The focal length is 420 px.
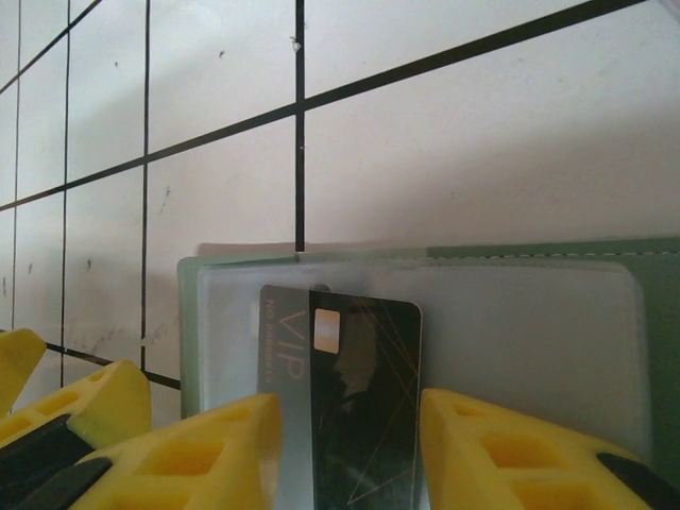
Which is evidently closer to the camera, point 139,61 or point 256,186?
point 256,186

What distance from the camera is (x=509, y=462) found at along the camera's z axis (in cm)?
7.2

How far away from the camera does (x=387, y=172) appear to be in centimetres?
11.4

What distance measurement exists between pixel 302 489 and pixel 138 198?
0.149m

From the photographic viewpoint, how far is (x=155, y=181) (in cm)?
19.0

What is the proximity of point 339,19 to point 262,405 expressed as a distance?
4.36 inches

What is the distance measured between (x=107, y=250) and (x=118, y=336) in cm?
4.6

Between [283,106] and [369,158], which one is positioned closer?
[369,158]

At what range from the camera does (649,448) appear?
2.98 inches

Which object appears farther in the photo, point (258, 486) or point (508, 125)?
point (508, 125)

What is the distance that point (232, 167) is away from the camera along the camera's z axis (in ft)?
0.510

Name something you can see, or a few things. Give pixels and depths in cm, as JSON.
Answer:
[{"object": "black card", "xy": [367, 361], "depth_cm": 11.2}, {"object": "wallet", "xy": [531, 319], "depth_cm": 8.8}]

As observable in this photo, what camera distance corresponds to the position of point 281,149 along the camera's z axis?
140 millimetres

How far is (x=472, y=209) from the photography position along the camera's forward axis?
0.325ft

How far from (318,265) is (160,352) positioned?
0.100m

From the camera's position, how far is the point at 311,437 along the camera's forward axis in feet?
0.404

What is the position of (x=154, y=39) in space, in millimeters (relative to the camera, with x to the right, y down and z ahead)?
(-86, -102, 194)

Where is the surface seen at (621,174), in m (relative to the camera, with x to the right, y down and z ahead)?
(0.055, -0.016, 0.081)
